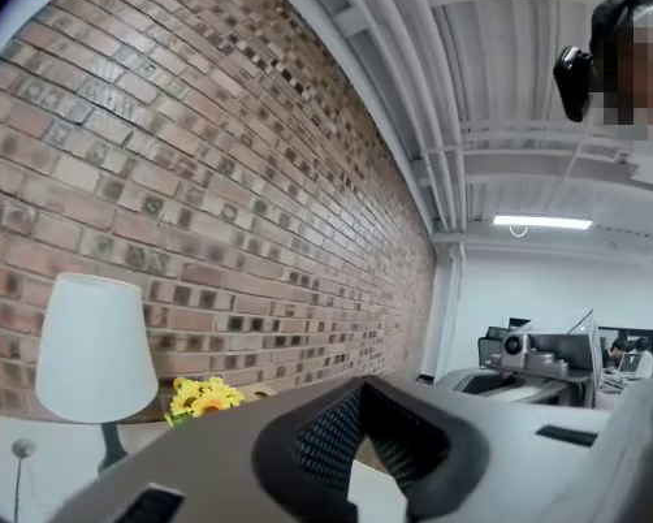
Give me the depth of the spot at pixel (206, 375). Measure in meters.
about 0.465 meters

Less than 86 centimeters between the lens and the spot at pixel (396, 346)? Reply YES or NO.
NO

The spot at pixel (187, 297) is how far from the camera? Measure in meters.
about 0.450 meters

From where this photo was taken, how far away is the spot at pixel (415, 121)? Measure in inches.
about 45.7 inches

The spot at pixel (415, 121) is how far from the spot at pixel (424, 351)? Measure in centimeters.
about 310.2 centimeters

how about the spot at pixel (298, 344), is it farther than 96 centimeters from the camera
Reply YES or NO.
NO

